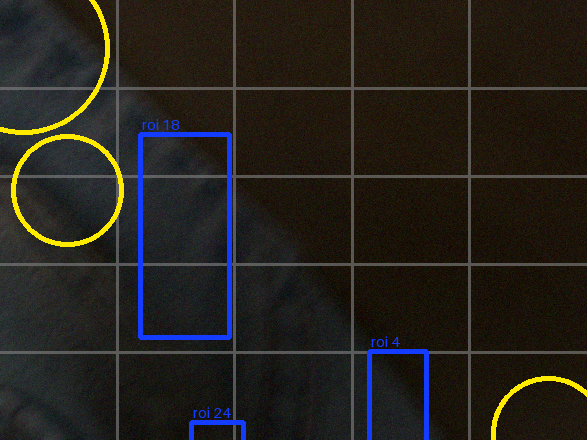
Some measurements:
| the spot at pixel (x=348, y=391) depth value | 10.6 cm. |
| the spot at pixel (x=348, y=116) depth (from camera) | 9.8 cm. |
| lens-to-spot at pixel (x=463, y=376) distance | 10.4 cm. |
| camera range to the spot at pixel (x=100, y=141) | 10.7 cm. |
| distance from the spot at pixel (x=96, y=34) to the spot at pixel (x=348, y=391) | 7.1 cm. |
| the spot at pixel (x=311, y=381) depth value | 10.4 cm. |
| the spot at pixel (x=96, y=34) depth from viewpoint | 10.9 cm. |
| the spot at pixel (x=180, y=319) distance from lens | 10.3 cm. |
